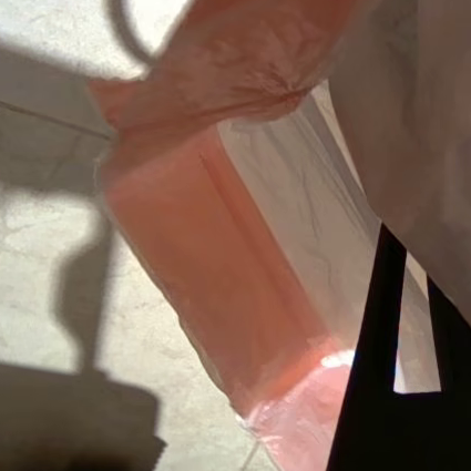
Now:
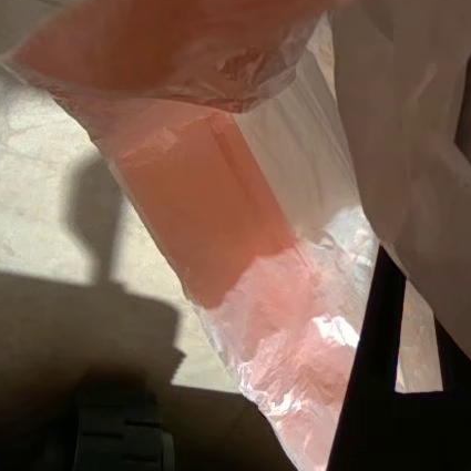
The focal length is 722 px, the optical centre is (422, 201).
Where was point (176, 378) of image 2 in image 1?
[158, 468]
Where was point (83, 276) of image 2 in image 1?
[70, 365]
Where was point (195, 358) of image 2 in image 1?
[176, 447]
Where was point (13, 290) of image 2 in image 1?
[5, 381]
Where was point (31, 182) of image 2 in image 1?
[24, 276]
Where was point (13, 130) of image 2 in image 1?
[9, 229]
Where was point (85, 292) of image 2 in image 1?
[71, 380]
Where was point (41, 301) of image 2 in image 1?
[30, 391]
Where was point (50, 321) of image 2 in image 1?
[38, 411]
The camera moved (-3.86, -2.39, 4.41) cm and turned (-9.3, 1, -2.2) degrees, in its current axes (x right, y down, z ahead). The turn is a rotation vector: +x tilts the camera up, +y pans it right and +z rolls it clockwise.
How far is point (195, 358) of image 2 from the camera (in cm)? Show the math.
Same point in image 1: (176, 447)
Lens distortion: small
Without the rotation = (176, 447) rotated by (9.3, -1, 2.2) degrees = (165, 314)
Parallax in y = 314 - 358 = -44 px
Pixels from centre = 314 - 201 = 113 px
Depth = (focal length * move down - pixels from centre * move ahead) / parallax = (722 * (-2.39) - 113 * 4.41) / (-44) = (-1725.58 - 498.33) / (-44) = -2223.91 / (-44) = 50.5 cm
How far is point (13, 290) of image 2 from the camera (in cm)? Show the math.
Same point in image 1: (5, 381)
Lens distortion: too large to triangulate
Depth by eye ~ 43.7 cm
